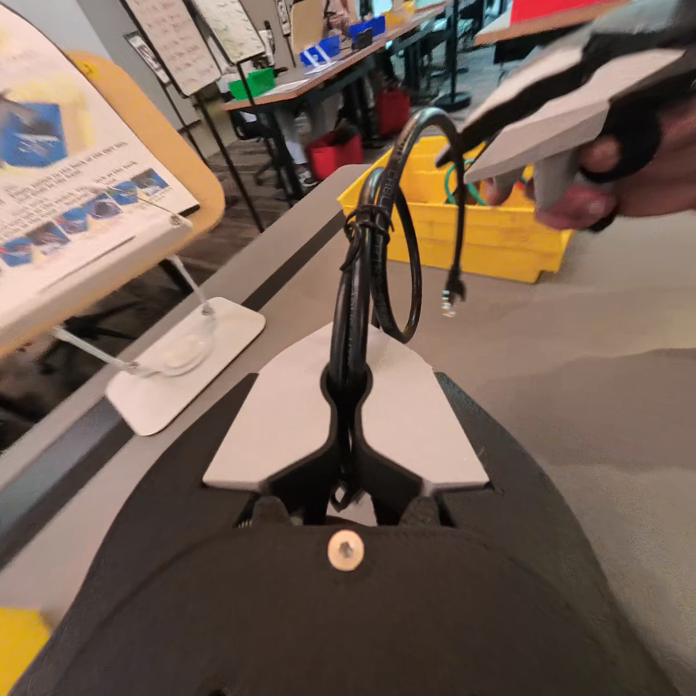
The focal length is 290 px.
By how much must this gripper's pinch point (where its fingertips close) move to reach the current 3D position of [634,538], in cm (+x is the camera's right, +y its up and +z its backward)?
(20.0, -14.4, -6.1)

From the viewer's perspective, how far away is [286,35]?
2736 mm

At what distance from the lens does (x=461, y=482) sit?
63 millimetres

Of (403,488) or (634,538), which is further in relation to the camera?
(634,538)

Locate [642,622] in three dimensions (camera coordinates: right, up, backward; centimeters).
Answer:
(18.2, -16.9, -18.0)

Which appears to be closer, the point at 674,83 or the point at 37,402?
the point at 674,83

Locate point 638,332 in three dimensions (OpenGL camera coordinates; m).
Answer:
(0.295, 0.016, -0.296)

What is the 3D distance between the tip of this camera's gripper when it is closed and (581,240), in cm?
43.0

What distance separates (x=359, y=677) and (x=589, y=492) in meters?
0.274

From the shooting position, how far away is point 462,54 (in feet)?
15.150

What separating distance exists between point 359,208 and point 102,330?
2122 millimetres

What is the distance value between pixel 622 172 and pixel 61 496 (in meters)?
0.596

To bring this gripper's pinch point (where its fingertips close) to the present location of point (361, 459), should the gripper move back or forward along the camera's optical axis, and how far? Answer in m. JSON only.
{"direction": "back", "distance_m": 0.070}

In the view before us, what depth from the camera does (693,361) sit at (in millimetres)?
267

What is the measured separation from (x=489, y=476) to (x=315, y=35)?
3.045 metres

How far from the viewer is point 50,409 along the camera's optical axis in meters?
1.577

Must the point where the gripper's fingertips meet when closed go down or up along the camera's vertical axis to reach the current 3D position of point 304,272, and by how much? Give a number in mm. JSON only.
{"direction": "up", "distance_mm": 123}

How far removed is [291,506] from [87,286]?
34.4cm

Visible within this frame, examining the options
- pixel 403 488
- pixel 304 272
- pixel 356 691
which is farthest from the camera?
pixel 304 272

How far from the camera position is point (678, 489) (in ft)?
0.704

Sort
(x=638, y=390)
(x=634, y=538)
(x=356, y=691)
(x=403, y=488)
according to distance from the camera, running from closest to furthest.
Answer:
1. (x=356, y=691)
2. (x=403, y=488)
3. (x=634, y=538)
4. (x=638, y=390)

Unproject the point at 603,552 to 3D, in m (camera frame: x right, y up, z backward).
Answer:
(0.178, -0.143, -0.204)

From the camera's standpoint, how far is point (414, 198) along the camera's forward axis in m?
0.564

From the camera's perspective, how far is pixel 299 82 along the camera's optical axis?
1.959 meters

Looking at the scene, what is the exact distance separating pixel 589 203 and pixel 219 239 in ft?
8.857

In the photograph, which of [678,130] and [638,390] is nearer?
[678,130]

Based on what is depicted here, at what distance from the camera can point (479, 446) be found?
71mm
